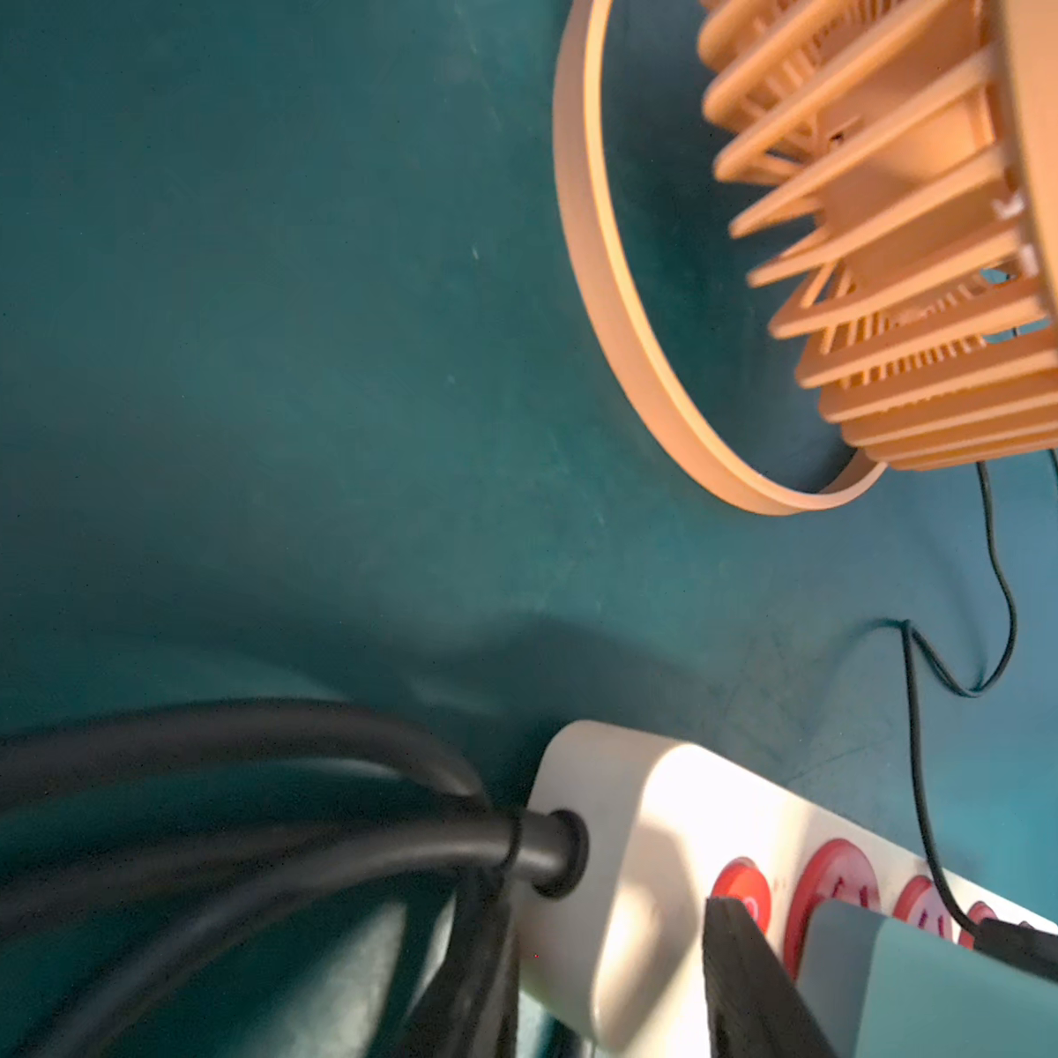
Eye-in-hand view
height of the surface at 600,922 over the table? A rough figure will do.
approximately 34 millimeters
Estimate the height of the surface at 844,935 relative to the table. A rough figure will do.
approximately 40 millimeters
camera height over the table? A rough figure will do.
approximately 102 millimeters
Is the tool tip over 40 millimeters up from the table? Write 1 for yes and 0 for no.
0
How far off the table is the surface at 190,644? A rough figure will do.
approximately 0 millimeters
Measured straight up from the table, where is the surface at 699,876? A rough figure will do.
approximately 35 millimeters
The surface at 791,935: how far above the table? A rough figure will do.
approximately 34 millimeters
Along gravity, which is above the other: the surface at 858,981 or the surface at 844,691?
the surface at 858,981
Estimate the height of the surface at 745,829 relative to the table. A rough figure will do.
approximately 35 millimeters
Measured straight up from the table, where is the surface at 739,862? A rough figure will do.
approximately 35 millimeters
